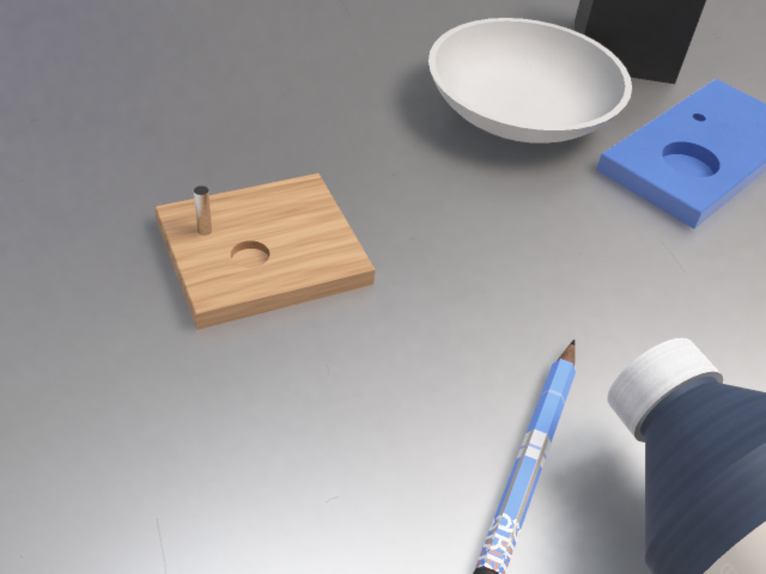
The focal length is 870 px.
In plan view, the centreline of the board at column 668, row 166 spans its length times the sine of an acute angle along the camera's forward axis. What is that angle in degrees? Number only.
44

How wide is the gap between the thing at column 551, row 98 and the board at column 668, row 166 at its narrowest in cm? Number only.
1.0

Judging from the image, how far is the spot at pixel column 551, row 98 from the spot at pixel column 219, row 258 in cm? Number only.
18.5

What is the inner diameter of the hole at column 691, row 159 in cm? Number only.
2.5

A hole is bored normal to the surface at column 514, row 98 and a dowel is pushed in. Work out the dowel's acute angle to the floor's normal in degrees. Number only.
0

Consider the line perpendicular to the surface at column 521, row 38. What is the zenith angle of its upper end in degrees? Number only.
55

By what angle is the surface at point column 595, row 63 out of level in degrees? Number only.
57

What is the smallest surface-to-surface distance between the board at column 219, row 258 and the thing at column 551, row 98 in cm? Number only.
6.7

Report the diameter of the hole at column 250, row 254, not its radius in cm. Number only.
1.4

